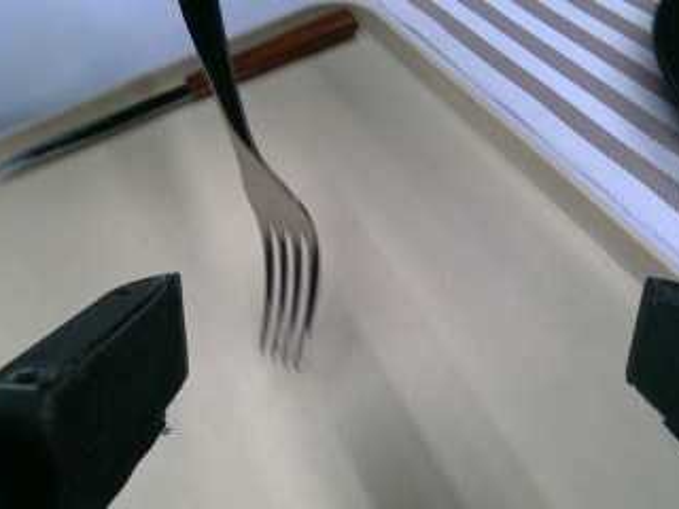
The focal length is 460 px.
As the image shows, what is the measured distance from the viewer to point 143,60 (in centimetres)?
28.0

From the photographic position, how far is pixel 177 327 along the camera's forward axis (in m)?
0.083

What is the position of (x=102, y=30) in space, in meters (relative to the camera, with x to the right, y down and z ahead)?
(-0.154, -0.146, 0.306)

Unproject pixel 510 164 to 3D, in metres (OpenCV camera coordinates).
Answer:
(0.072, -0.038, 0.190)

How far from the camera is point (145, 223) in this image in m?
0.210

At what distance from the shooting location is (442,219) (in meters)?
0.183

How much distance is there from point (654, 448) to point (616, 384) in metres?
0.020

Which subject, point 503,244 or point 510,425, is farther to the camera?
point 503,244

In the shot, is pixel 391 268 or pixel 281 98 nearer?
pixel 391 268

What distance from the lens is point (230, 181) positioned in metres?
0.215

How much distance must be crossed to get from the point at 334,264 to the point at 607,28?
193 millimetres

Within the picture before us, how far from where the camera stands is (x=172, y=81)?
0.254m

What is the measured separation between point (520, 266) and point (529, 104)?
0.090m

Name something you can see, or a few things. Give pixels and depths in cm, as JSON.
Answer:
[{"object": "wooden-handled knife", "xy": [164, 96], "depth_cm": 25.0}]

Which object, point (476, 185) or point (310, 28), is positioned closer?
point (476, 185)

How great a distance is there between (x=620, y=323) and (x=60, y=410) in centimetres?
15.8

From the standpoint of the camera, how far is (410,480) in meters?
0.137

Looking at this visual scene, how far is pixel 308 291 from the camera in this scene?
17.6 cm
